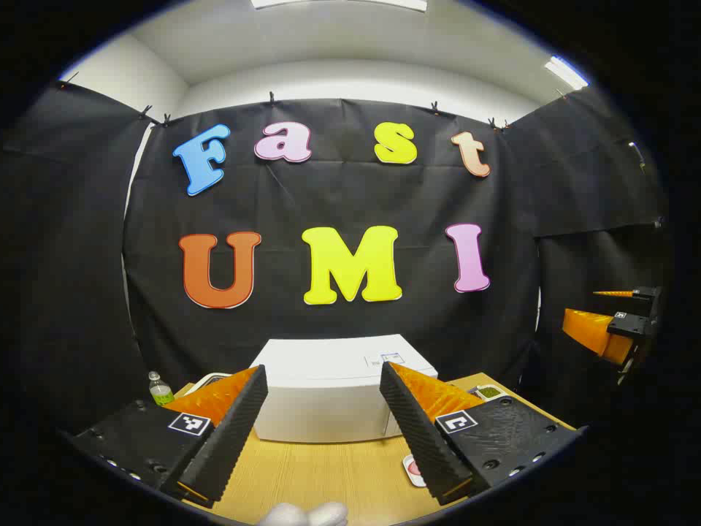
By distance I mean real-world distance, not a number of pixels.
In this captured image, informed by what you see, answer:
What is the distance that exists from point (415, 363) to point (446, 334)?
0.430 metres

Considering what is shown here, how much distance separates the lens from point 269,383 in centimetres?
35.4

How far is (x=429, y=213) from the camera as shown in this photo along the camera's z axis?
834mm

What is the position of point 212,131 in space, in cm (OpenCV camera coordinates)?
(-54.2, -61.3, 68.0)

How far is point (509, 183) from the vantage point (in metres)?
0.841

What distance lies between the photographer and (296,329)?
733 millimetres

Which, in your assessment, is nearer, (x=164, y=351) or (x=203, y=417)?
(x=203, y=417)

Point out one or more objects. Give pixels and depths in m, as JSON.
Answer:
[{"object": "white microwave oven", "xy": [330, 390], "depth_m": 0.362}]

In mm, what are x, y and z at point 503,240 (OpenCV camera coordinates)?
(650, -107, 831)

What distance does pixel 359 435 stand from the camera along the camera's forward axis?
38.1 centimetres

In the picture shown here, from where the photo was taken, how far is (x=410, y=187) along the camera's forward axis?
0.835m

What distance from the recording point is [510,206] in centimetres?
83.3

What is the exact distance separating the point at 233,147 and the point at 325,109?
42.7 centimetres

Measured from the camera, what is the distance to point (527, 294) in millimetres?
811

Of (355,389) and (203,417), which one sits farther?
(355,389)

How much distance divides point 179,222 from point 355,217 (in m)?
0.627

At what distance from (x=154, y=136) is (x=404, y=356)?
4.280 feet

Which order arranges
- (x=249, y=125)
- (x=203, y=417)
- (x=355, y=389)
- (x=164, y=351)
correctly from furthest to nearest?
(x=249, y=125), (x=164, y=351), (x=355, y=389), (x=203, y=417)
